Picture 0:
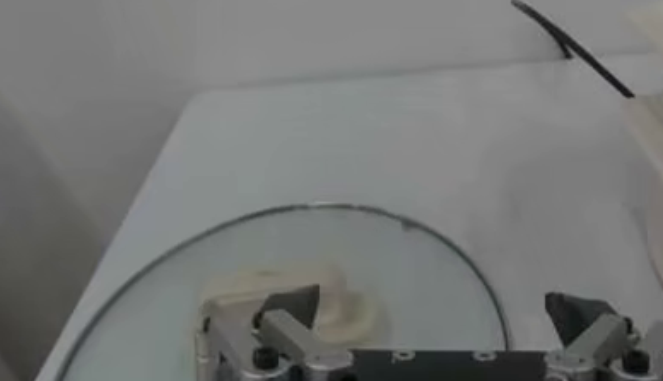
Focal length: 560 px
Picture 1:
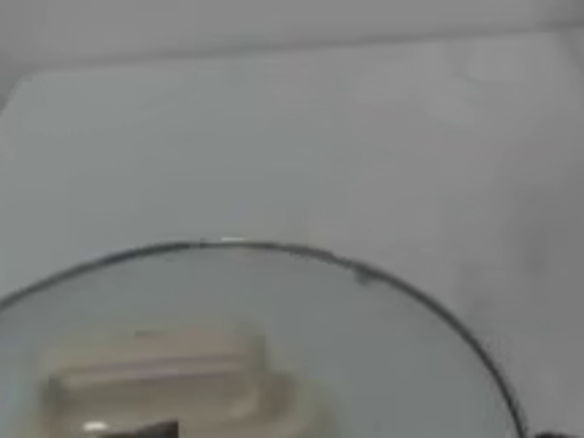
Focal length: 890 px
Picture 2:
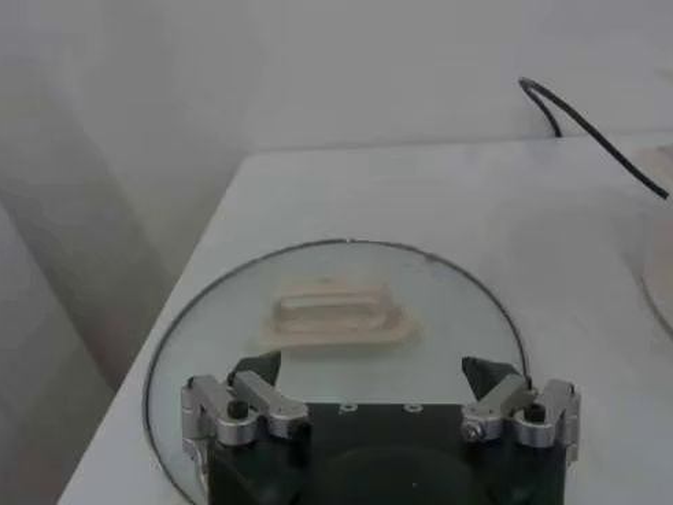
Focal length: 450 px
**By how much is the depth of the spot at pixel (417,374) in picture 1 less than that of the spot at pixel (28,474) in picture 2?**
207 mm

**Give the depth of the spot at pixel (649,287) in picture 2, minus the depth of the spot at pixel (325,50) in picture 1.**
-296 mm

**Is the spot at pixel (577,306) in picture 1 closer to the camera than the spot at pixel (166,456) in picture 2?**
no

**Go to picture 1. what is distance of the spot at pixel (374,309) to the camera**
~428 mm

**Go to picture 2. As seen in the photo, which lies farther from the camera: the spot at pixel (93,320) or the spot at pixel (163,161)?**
the spot at pixel (93,320)

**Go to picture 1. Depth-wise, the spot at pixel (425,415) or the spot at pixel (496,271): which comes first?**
the spot at pixel (425,415)

